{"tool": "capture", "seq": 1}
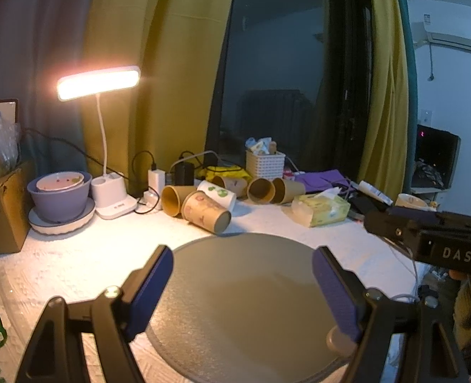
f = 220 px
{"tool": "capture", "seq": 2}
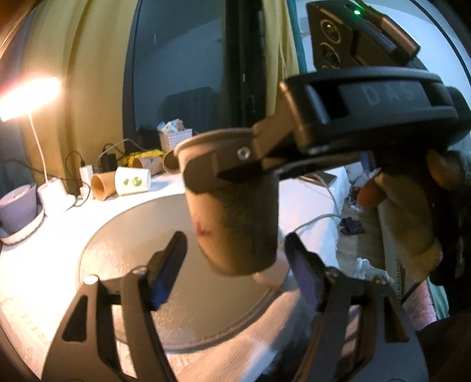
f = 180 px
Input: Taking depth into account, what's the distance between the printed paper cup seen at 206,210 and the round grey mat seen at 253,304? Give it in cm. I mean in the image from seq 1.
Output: ~20.8 centimeters
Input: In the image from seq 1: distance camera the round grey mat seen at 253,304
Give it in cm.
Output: Close to 25.8 centimeters.
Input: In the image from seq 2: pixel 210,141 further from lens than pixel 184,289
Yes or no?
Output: no
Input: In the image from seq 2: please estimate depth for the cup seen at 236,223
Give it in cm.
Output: The depth is 9.0 centimeters.
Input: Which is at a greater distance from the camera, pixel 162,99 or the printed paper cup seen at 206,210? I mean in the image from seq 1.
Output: Pixel 162,99.
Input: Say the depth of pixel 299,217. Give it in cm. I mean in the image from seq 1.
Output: I'd say 49.5 centimeters.
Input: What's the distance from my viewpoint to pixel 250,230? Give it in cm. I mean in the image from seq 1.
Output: About 44.9 centimeters.
